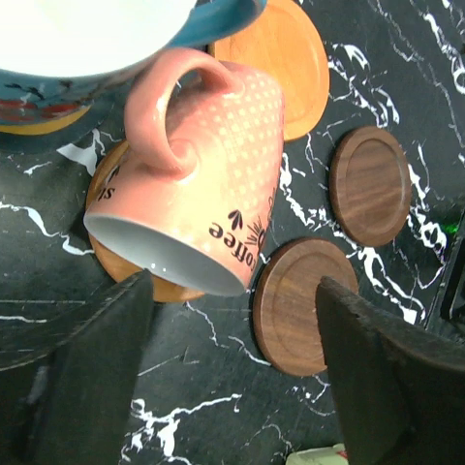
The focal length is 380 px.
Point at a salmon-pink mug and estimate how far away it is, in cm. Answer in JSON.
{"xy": [183, 207], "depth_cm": 12.3}
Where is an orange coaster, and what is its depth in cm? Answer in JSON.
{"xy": [119, 268], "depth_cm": 17.8}
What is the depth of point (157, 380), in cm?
19.6
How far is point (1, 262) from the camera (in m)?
0.16
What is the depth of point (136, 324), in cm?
12.6
